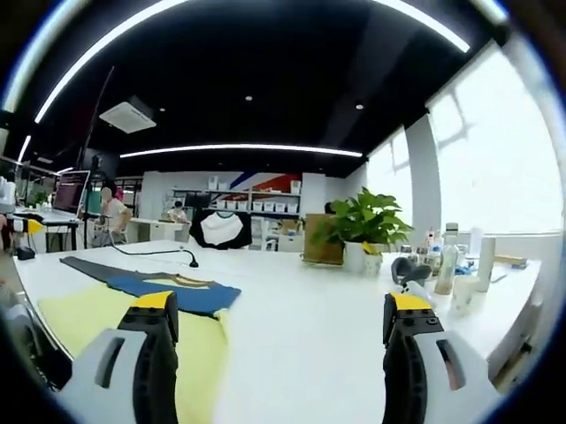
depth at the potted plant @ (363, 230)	68 centimetres
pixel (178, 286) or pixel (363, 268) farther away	pixel (363, 268)
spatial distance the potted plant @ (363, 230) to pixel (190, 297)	63 centimetres
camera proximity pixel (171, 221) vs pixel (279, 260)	pixel (279, 260)
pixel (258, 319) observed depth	32 centimetres
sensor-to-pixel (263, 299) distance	42 centimetres
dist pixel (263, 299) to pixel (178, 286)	22 centimetres
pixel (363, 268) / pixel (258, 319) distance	51 centimetres
